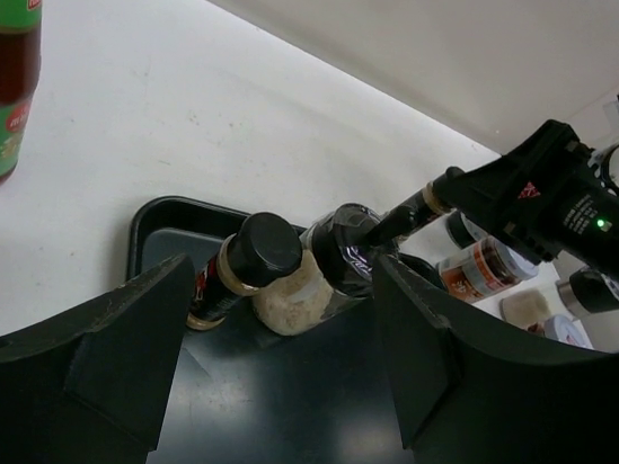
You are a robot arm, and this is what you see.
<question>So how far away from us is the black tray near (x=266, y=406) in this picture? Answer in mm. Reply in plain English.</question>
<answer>The range from the camera to the black tray near (x=266, y=406) is 313 mm.</answer>
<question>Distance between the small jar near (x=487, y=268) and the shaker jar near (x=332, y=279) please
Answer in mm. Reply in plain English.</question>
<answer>Straight-line distance, the small jar near (x=487, y=268) to the shaker jar near (x=332, y=279): 262 mm.</answer>
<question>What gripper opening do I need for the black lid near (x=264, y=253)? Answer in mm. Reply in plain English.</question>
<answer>In reality, the black lid near (x=264, y=253) is 43 mm wide.</answer>
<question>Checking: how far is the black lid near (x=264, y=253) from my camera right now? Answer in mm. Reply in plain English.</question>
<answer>The black lid near (x=264, y=253) sits 243 mm from the camera.</answer>
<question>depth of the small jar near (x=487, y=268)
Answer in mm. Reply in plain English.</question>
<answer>The depth of the small jar near (x=487, y=268) is 473 mm.</answer>
